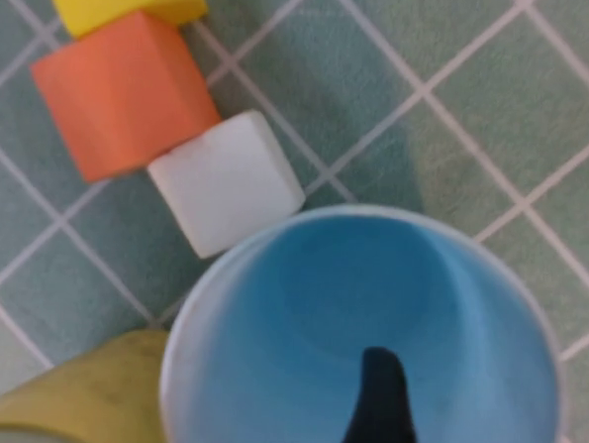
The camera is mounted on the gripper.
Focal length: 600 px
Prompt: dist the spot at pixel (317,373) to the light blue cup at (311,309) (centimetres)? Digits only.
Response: 2.0

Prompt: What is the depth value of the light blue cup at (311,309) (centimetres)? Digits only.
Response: 19.4

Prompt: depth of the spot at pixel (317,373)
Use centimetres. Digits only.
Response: 18.6

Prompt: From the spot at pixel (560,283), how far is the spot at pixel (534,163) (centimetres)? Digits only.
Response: 3.8

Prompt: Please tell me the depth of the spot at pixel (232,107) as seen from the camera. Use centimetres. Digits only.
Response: 18.7

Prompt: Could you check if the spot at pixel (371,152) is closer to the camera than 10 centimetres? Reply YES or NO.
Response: NO.

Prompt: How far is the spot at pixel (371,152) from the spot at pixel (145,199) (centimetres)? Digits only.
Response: 7.5

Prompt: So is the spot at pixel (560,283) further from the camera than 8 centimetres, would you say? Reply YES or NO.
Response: YES.

